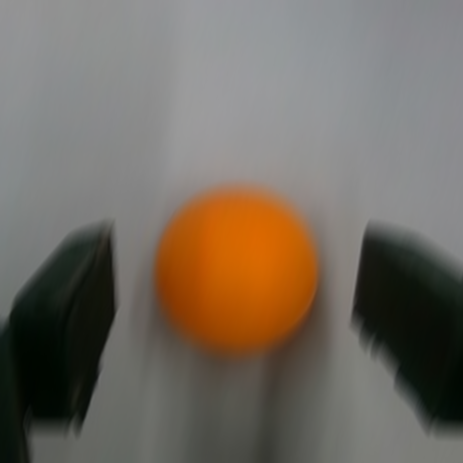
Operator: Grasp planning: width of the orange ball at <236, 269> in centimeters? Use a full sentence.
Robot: A gripper closing on the orange ball at <236, 269> needs an opening of about 3.8 centimeters.
